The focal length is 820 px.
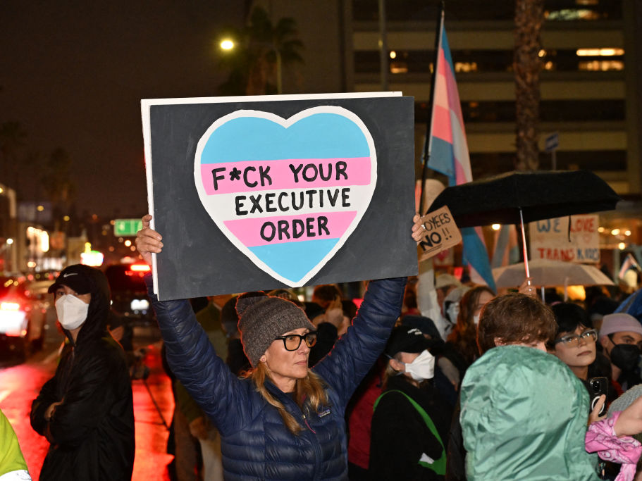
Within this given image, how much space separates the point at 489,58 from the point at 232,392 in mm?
68397

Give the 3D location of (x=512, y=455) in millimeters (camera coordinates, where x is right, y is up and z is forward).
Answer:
(696, -781, 2963)

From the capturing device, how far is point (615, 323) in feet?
21.9

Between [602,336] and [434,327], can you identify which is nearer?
[434,327]

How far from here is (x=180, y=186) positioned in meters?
3.38

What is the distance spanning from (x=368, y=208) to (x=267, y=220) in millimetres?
481

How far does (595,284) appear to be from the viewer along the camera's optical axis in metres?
12.2

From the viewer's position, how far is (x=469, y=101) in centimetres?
6856

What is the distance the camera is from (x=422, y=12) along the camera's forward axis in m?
67.0

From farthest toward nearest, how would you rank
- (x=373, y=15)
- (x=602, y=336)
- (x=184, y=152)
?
(x=373, y=15), (x=602, y=336), (x=184, y=152)

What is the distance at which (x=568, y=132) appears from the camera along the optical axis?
6962cm

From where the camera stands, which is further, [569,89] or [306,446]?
[569,89]

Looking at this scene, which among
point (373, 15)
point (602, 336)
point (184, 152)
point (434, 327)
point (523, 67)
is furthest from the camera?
point (373, 15)

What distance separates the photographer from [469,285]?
40.3 feet

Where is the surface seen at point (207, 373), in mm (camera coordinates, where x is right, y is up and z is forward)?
(-498, -584, 3578)

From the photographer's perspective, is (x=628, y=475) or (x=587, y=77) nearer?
(x=628, y=475)

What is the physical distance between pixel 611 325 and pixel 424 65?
2480 inches

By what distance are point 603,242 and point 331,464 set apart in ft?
161

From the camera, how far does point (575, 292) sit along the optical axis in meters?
19.5

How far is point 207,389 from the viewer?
3565 mm

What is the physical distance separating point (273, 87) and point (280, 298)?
3930cm

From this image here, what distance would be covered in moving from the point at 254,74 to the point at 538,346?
3705 centimetres

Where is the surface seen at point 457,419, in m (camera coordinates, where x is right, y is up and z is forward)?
(0.69, -0.90, 4.11)
